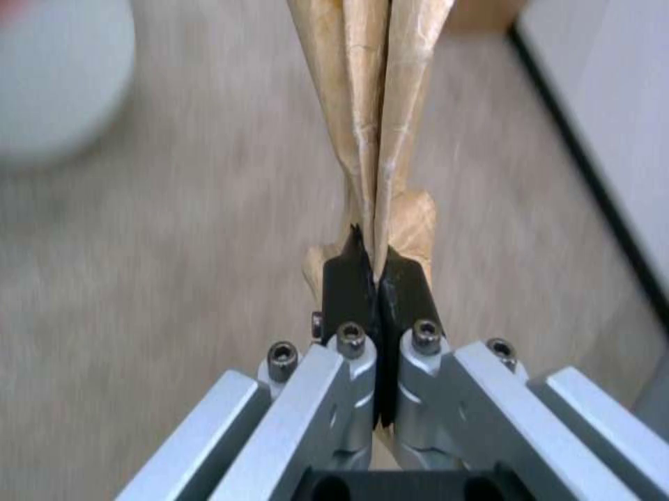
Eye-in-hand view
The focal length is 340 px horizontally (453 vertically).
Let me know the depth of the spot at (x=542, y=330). 27.6 in
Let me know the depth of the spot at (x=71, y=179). 15.8 in
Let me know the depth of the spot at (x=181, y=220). 17.5 in
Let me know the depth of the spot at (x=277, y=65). 23.6 in
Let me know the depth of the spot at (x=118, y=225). 16.2 in
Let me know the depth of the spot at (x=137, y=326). 15.2 in
